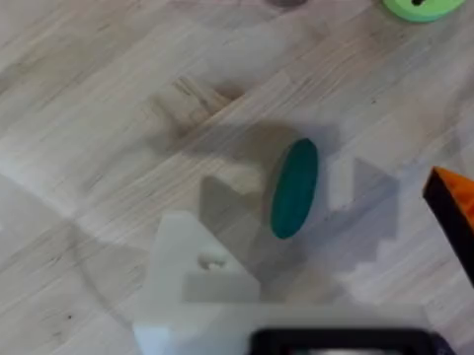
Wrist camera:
Operator: How wide does the hand have to open to take the dark green vegetable (centimetres)? No need to be exact. Leave out the unit.
Robot: 4
Operator: How far is the dark green vegetable from where the picture was taken (centimetres)? No need to be exact. Leave out the unit.
Robot: 31
